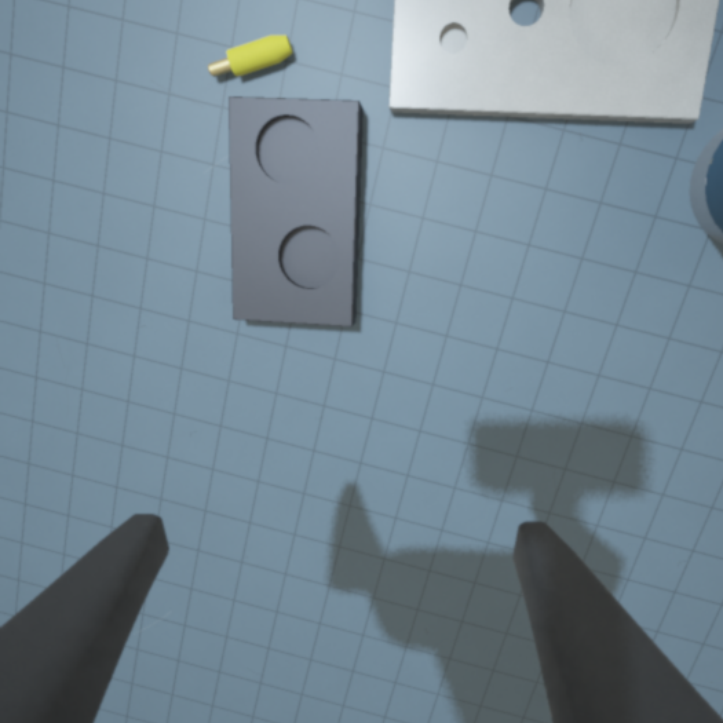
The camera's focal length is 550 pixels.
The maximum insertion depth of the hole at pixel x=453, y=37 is 0.5 cm.
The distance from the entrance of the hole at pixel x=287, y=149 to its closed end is 0.5 cm.
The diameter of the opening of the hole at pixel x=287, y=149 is 2.9 cm.
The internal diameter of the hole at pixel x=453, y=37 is 1.2 cm.
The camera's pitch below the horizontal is 76°.
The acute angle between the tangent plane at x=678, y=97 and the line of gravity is 90°.
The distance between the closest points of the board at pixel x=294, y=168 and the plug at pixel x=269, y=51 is 1.0 cm.
